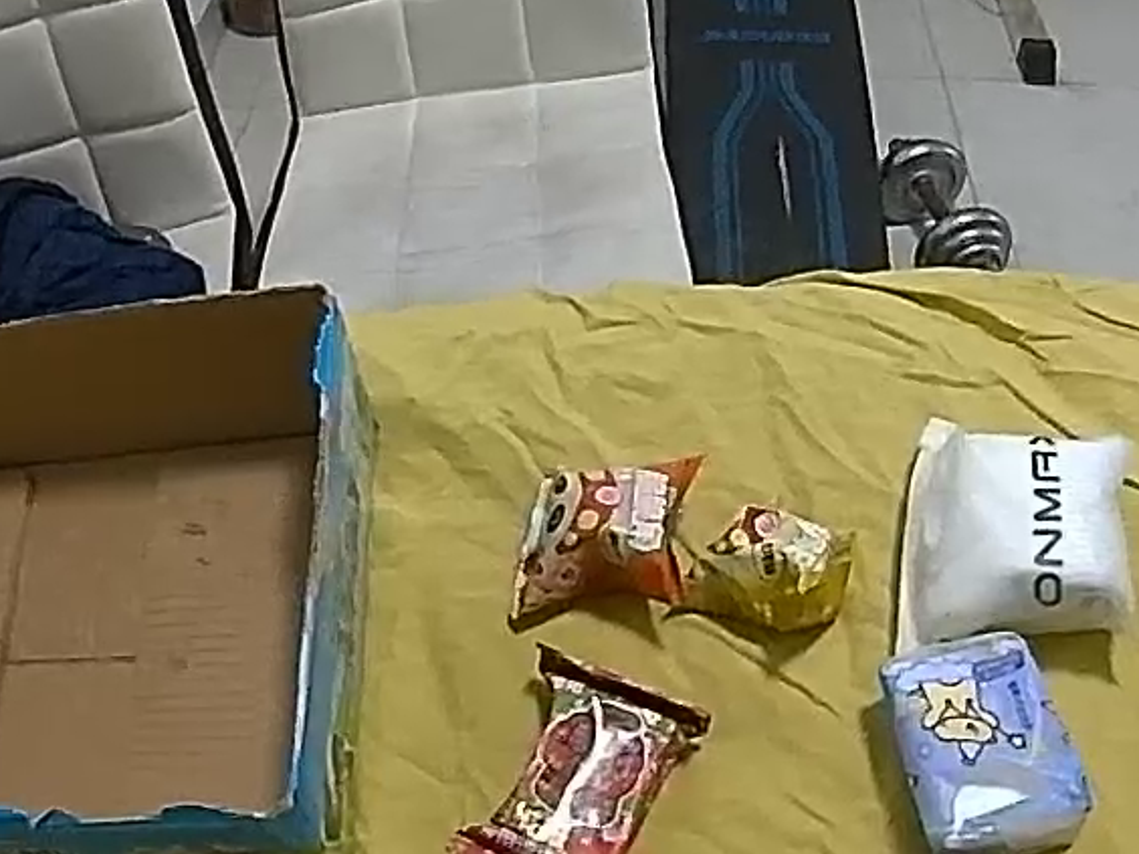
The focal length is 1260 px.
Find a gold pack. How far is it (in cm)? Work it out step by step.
Position in the image: (778, 566)
Endpoints: (697, 553), (847, 591)
Size in the image = √((847 − 697)² + (591 − 553)²) = 155 px
Physical size ≈ 7.2 cm
Depth = focal length × physical size ÷ size in the image = 1260 × 7.2 ÷ 155 = 58.5 cm
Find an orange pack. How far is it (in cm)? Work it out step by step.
Position in the image: (600, 544)
Endpoints: (599, 469), (611, 596)
Size in the image = √((611 − 599)² + (596 − 469)²) = 128 px
Physical size ≈ 5.9 cm
Depth = focal length × physical size ÷ size in the image = 1260 × 5.9 ÷ 128 = 58.1 cm
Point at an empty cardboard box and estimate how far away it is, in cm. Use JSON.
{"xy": [326, 558], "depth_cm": 48.7}
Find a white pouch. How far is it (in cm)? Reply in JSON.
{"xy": [1020, 534], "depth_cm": 55.9}
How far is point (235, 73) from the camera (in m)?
2.041
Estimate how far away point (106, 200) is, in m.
1.141
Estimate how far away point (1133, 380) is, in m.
0.672
